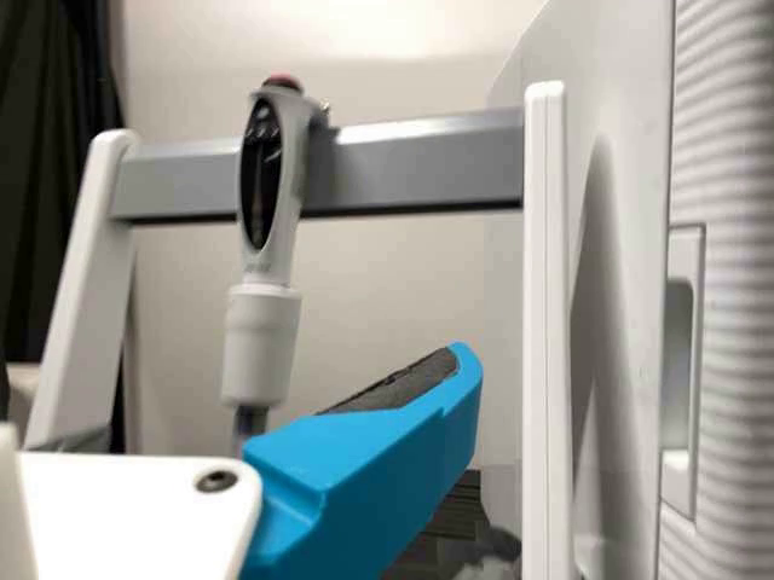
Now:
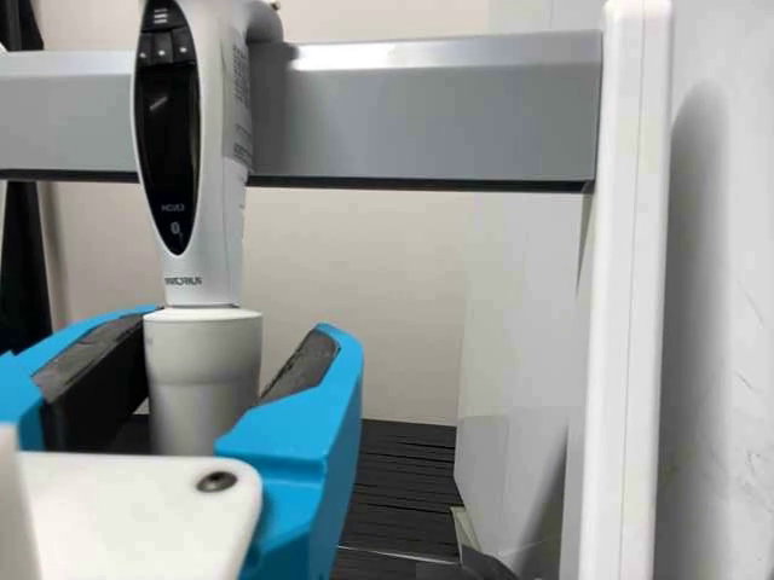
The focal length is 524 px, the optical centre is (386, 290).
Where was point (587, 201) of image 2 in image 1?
[523, 212]
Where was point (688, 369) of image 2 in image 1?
[608, 325]
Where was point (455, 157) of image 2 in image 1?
[436, 189]
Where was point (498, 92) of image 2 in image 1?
[462, 148]
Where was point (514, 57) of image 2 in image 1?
[471, 127]
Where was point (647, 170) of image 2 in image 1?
[554, 187]
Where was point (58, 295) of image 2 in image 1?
[132, 363]
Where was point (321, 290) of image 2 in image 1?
[362, 350]
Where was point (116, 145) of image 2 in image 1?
[221, 197]
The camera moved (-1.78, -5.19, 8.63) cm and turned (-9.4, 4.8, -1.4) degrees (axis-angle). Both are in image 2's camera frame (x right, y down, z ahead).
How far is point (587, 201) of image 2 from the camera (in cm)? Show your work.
In image 1: (523, 212)
Lens distortion: small
Corrected for the turn = (523, 212) rotated by (9.4, -4.8, 1.4) degrees = (484, 126)
Disparity in x = 484 - 587 = -103 px
Pixels from centre = 484 - 386 = 98 px
Depth = (focal length * move right - pixels from centre * move ahead) / disparity = (524 * (-1.78) - 98 * 8.63) / (-103) = (-932.72 - 845.74) / (-103) = -1778.46 / (-103) = 17.3 cm
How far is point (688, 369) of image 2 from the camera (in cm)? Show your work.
In image 1: (608, 325)
Lens distortion: small
Corrected for the turn = (608, 325) rotated by (9.4, -4.8, 1.4) degrees = (558, 244)
Disparity in x = 558 - 688 = -130 px
Pixels from centre = 558 - 386 = 172 px
Depth = (focal length * move right - pixels from centre * move ahead) / disparity = (524 * (-1.78) - 172 * 8.63) / (-130) = (-932.72 - 1484.36) / (-130) = -2417.08 / (-130) = 18.6 cm
